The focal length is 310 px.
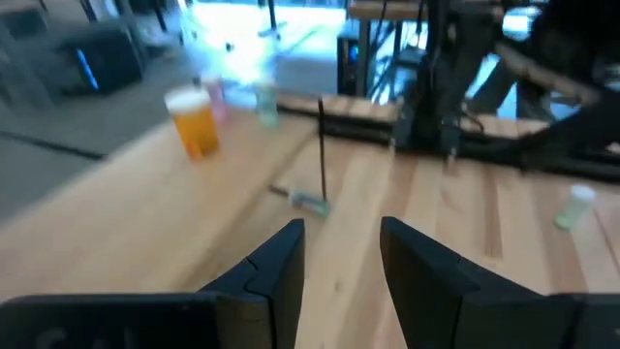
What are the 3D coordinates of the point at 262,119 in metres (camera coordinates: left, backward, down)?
(0.069, -0.424, -0.078)

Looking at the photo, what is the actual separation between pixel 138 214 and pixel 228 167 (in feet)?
0.33

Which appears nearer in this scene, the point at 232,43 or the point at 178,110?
the point at 178,110

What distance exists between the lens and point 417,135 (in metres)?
0.59

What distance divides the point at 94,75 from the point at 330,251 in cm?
317.1

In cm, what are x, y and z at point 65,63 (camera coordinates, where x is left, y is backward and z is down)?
(217.2, -272.1, -100.1)

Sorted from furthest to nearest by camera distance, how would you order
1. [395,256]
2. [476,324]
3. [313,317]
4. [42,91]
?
[42,91]
[313,317]
[395,256]
[476,324]

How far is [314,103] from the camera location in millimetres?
785

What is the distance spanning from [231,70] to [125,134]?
124.2 centimetres

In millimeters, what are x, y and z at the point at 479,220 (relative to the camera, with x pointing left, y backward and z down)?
(-246, -463, 63)

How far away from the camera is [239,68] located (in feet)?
10.37

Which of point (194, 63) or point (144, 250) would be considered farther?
point (194, 63)

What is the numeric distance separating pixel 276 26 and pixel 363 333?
4391mm

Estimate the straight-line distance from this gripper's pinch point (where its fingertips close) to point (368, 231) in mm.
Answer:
359

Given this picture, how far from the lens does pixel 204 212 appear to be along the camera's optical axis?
0.952ft

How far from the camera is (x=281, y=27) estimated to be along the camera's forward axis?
161.28 inches

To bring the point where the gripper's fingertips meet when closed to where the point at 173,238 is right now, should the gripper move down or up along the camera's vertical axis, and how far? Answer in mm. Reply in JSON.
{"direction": "down", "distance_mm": 33}

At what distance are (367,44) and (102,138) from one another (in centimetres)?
200.7

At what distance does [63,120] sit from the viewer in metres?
2.56

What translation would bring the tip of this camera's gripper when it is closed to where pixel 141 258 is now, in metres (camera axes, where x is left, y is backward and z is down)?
(0.149, -0.143, 0.046)

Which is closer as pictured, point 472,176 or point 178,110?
point 178,110

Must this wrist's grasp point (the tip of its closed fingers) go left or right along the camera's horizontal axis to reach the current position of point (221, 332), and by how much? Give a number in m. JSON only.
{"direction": "left", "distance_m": 0.021}

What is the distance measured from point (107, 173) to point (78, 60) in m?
3.04

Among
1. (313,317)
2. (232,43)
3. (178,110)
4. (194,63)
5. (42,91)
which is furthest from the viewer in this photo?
(232,43)

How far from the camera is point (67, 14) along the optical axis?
110.03 inches

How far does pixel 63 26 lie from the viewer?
2744 millimetres

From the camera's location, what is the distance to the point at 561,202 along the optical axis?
0.49m
